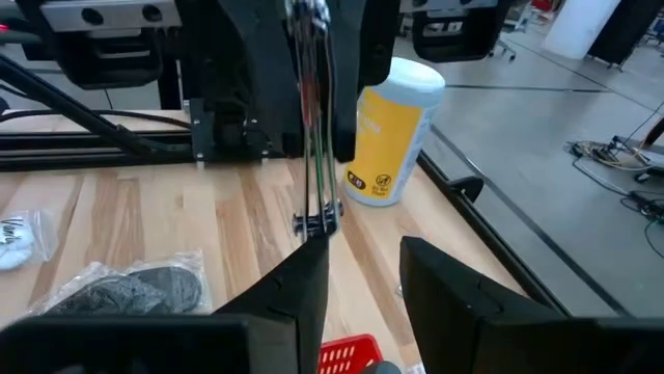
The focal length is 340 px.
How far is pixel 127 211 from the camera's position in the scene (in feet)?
1.516

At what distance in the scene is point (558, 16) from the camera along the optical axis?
4.437 meters

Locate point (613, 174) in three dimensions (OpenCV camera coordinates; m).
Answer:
(2.286, -0.119, 2.713)

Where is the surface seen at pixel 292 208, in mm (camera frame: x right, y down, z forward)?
(-62, 30, 526)

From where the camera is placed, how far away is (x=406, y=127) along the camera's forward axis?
469mm

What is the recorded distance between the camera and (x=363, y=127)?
0.499 metres

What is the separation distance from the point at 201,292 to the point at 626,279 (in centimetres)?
230.8

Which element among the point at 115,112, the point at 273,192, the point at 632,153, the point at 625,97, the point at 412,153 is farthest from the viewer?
the point at 625,97

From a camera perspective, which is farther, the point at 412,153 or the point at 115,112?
the point at 115,112

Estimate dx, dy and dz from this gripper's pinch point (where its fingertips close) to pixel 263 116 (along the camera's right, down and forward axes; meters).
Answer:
(-0.029, -0.038, -0.018)

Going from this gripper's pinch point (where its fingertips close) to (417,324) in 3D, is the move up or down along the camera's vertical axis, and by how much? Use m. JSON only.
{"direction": "down", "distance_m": 0.017}

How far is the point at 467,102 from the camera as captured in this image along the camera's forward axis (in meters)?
3.397

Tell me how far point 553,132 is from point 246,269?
3.576 meters

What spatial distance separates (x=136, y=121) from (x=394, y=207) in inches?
19.65

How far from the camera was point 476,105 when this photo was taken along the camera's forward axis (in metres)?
3.361

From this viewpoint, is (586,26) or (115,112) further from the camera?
(586,26)

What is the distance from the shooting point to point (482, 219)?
0.564 m

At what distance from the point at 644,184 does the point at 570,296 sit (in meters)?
1.709

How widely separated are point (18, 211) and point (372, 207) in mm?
489

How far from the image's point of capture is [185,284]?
368 mm

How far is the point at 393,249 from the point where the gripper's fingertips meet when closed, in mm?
404

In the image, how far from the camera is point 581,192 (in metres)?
2.430

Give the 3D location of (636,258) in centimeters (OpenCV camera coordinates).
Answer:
(179.7, 41.0, 197.5)

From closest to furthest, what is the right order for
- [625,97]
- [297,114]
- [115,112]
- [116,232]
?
[297,114] < [116,232] < [115,112] < [625,97]

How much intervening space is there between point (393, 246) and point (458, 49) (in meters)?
0.378

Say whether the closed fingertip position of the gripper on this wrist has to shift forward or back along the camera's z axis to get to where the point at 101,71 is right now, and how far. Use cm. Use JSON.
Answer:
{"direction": "forward", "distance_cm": 3.1}
